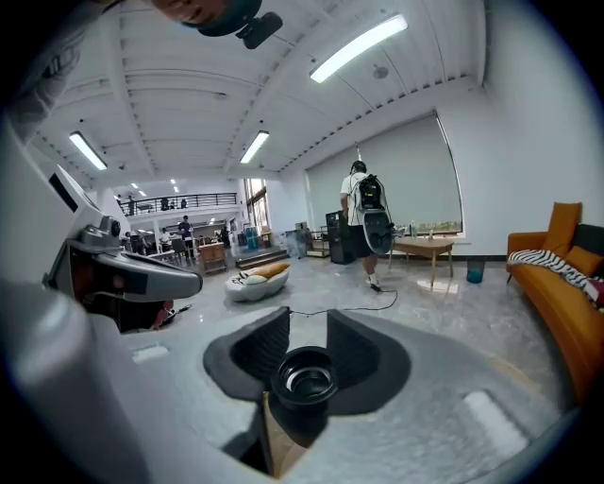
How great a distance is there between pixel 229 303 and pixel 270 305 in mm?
622

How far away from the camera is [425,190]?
204.4 centimetres

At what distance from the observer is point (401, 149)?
2175mm

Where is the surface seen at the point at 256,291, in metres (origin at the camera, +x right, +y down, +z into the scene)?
(-0.614, 0.647, 1.625)

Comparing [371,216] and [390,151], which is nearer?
[371,216]

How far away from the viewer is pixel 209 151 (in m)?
2.600

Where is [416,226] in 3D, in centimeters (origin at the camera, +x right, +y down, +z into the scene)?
(205.9, -22.6, 228.5)

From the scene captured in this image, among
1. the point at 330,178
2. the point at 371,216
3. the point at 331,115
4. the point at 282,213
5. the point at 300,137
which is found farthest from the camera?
the point at 282,213

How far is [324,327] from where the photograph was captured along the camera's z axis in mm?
1087

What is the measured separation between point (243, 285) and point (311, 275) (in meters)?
1.195

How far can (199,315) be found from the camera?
54.53 inches

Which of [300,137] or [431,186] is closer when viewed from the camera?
[431,186]

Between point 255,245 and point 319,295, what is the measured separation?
4.527 m

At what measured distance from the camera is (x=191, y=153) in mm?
2404

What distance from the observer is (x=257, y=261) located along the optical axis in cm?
389.9

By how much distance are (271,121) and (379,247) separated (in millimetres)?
2792

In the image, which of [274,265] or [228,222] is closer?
[274,265]

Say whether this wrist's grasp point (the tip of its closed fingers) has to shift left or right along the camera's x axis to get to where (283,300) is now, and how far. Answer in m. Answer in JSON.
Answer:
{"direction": "left", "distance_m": 0.278}

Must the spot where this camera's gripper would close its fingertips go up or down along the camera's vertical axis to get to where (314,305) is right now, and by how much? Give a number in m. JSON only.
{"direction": "down", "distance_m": 0.676}

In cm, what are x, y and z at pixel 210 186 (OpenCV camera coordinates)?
(-520.9, -281.6, 667.1)

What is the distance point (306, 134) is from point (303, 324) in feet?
11.588

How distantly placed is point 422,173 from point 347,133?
5.656 feet

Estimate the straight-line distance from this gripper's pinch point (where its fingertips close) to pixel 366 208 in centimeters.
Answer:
150.7

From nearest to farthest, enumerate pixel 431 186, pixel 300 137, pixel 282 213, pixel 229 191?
pixel 431 186
pixel 300 137
pixel 282 213
pixel 229 191

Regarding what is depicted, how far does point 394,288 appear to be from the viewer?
1.462m

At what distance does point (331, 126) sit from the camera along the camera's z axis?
2587 mm

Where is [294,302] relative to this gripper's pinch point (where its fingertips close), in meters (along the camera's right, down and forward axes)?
(-0.130, 0.697, 1.465)
